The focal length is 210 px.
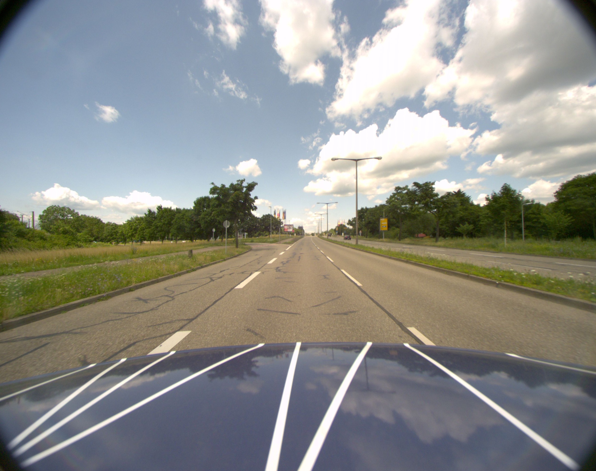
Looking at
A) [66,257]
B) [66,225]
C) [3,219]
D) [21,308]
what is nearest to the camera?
[21,308]

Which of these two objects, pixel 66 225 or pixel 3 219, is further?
pixel 66 225

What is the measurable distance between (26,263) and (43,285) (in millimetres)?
8445

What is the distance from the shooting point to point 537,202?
3602cm

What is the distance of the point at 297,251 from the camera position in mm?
22429

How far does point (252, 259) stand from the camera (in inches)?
629

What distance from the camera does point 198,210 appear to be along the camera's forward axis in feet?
165

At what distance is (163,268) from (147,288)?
197 cm

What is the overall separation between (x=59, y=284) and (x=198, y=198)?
51500 mm

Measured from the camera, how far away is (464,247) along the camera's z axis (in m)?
23.2

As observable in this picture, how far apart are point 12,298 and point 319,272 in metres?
8.84

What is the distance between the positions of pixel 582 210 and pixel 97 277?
47240mm

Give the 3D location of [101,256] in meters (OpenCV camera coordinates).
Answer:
(-13.64, 1.29, 14.44)

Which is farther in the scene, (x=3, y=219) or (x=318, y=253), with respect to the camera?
(x=3, y=219)

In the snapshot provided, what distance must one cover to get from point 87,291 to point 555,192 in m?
51.6

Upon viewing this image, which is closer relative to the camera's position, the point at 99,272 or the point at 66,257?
the point at 99,272

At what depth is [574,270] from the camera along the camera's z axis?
9550 mm

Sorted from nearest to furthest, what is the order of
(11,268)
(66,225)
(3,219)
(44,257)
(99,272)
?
(99,272)
(11,268)
(44,257)
(3,219)
(66,225)

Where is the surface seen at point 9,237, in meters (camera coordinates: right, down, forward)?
(-53.89, -0.05, 38.95)

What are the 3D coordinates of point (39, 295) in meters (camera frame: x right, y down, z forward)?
(-6.22, 1.39, 5.00)

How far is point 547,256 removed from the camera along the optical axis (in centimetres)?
1495

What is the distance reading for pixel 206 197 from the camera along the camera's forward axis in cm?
5239

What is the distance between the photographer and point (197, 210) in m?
51.7
